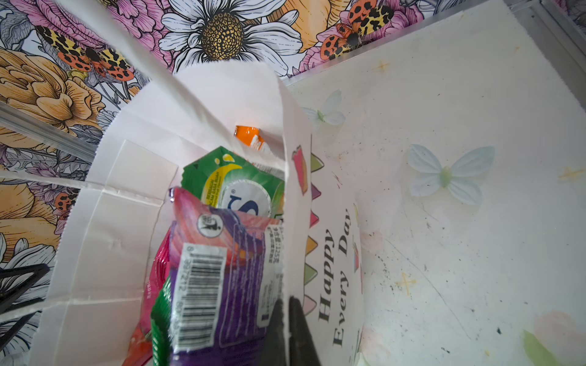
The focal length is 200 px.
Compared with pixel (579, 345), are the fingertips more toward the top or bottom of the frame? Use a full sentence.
The fingertips are nearer the top of the frame than pixel (579, 345).

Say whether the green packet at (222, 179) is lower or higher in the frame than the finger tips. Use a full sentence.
The green packet at (222, 179) is higher in the frame.

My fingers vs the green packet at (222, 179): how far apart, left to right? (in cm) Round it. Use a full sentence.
To be in line with the green packet at (222, 179), the fingertips should slide 4 centimetres left.

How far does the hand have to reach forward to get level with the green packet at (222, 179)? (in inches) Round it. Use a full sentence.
The gripper's remaining advance to be level with the green packet at (222, 179) is 2 inches.

